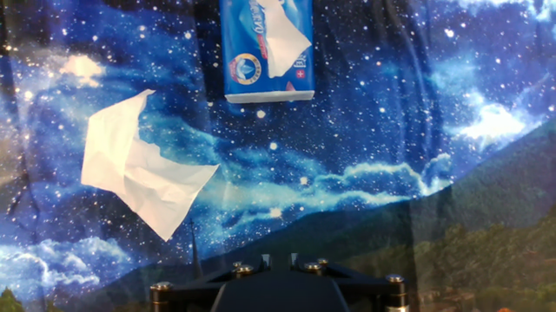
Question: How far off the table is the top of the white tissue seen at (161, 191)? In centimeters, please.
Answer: 5.4

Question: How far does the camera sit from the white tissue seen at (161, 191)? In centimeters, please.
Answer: 38.8

